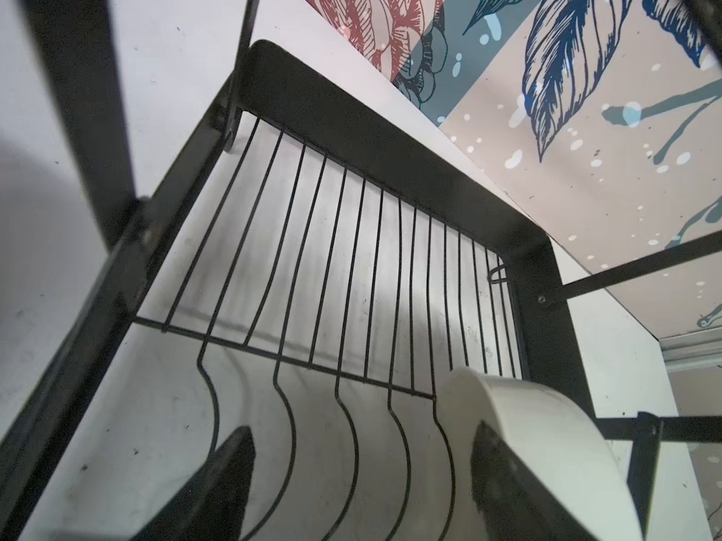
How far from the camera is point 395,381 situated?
0.695 feet

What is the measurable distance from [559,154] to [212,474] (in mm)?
499

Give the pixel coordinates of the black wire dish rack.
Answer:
(379, 140)

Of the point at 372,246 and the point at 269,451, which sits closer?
the point at 269,451

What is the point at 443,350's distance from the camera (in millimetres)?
246

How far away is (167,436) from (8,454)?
0.278ft

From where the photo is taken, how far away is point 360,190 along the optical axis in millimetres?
266

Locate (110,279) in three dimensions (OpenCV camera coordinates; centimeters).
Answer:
(-6.0, 0.2, 7.3)

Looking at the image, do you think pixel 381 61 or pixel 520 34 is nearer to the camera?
pixel 520 34

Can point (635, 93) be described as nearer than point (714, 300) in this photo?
Yes

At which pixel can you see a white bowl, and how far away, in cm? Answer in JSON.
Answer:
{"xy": [543, 445], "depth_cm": 11.8}

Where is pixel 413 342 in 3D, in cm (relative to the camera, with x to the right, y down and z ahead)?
(4.0, 5.1, 23.3)

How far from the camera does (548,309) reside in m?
0.258

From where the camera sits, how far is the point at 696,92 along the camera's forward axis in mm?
327

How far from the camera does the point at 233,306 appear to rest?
17.7 centimetres

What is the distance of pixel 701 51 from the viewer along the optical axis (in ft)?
1.003

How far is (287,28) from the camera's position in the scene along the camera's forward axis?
12.37 inches

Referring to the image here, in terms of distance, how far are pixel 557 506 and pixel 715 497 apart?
2.085ft

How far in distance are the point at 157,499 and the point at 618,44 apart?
526 mm
